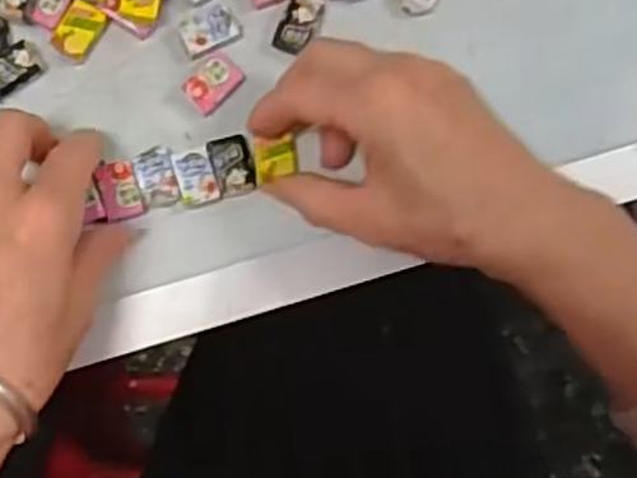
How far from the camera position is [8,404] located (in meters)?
0.301

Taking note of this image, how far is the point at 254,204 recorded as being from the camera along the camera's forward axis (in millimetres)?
402

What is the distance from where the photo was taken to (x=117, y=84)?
0.398 metres

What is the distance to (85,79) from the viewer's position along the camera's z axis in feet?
1.295

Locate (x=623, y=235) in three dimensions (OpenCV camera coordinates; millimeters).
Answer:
(105, -2, 344)

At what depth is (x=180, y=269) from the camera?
1.285 ft

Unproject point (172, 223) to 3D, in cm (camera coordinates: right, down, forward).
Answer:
(-6.7, -0.7, 39.6)

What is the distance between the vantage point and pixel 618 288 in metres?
0.336

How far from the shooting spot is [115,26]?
15.70 inches

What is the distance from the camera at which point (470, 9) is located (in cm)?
42.9

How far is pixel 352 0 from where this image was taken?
1.373ft

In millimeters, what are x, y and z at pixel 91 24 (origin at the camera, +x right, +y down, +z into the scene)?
(-104, -97, 390)
